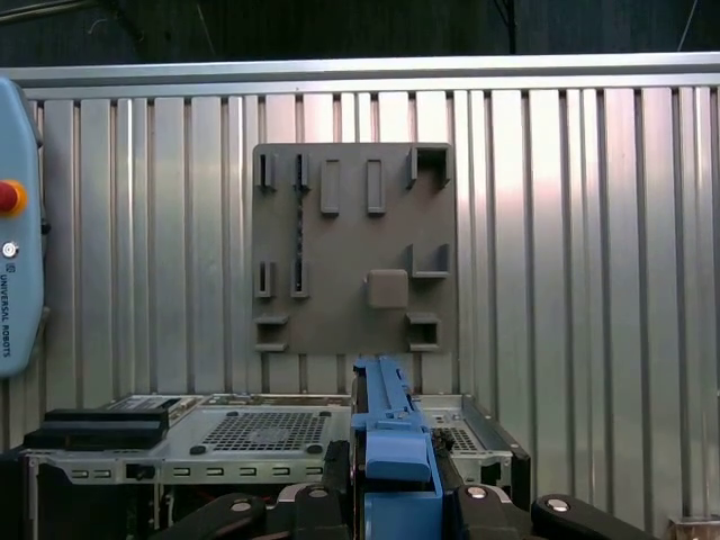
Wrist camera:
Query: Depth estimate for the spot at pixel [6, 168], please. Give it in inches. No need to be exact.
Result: Maybe 17 in.
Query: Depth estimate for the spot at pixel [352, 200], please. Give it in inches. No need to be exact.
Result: Maybe 18 in.
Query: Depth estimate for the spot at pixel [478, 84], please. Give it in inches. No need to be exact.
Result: Maybe 18 in.
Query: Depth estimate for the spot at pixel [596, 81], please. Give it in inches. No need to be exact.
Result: Maybe 18 in.
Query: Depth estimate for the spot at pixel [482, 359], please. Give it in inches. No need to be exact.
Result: Maybe 18 in.
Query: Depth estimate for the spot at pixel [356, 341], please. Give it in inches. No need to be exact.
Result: Maybe 18 in.
